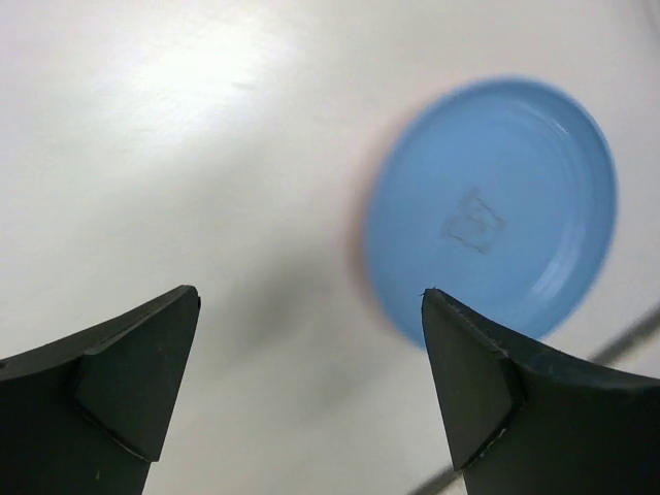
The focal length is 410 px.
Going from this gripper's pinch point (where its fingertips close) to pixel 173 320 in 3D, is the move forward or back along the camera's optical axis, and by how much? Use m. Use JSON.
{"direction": "back", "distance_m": 0.021}

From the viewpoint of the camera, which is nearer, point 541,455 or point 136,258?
point 541,455

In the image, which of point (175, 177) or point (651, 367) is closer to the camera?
point (175, 177)

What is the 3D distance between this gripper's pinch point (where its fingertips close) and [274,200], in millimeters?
147

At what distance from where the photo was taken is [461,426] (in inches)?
4.15

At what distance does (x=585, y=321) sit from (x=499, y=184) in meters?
0.15

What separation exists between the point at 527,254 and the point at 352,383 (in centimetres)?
17.2

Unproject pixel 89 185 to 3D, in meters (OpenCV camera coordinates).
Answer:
(-0.152, -0.043, 0.262)

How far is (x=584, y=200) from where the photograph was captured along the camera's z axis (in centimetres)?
30.7

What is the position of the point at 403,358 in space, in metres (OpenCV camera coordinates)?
(0.066, 0.087, 0.328)

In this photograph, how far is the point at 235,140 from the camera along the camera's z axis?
271mm

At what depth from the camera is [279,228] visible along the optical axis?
0.29 meters

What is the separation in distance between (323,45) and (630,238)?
0.30m

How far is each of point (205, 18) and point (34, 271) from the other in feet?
0.66

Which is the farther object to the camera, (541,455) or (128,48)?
(128,48)

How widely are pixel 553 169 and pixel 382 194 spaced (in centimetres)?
13.3

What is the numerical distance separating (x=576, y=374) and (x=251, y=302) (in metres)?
0.25

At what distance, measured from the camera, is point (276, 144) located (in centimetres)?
27.6

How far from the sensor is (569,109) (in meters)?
0.29

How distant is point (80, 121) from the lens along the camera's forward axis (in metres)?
0.25

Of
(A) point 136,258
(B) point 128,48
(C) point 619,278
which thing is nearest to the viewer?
(B) point 128,48

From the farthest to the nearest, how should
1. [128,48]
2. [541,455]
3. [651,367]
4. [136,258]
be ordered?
1. [651,367]
2. [136,258]
3. [128,48]
4. [541,455]

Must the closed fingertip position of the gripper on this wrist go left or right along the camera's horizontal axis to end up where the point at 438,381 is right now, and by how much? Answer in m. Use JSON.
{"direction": "right", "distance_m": 0.042}

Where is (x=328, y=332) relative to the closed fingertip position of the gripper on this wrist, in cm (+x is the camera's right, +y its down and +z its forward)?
(1.0, 4.6, 16.3)

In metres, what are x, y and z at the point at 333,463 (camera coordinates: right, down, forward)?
(0.010, 0.179, 0.339)

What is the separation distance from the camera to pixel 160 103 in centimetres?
25.8

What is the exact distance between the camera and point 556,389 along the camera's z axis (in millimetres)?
62
